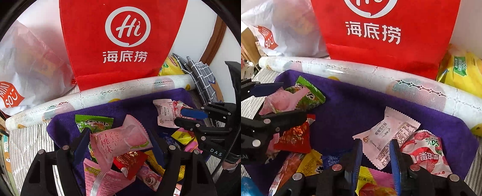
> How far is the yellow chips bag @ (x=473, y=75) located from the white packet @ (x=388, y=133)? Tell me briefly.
Estimated: 17.8 centimetres.
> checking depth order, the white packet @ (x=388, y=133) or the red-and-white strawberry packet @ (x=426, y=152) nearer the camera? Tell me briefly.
The red-and-white strawberry packet, by the look of it.
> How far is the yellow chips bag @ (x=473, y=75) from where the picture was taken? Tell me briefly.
Roughly 16.1 centimetres from the viewpoint.
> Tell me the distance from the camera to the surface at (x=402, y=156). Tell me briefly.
Looks like 8.4 centimetres.
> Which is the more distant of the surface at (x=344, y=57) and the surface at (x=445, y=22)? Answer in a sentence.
I'd go with the surface at (x=344, y=57).
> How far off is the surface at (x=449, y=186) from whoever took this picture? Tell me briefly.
Looks like 4.7 centimetres.
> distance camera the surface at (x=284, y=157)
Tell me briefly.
About 16.9 centimetres from the camera.
